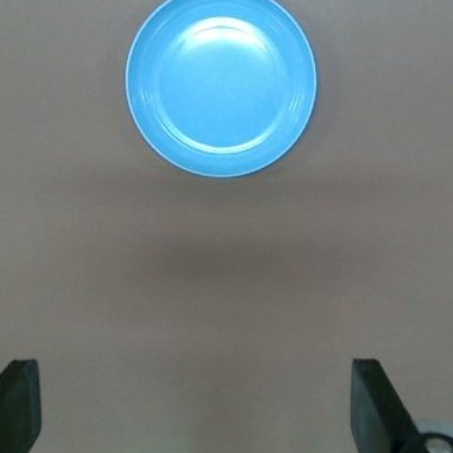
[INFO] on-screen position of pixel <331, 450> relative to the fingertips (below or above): Below.
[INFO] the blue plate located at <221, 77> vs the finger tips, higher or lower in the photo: Higher.
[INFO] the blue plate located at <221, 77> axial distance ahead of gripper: 0.410 m.
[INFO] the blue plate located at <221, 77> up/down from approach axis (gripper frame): Up by 0.126 m.
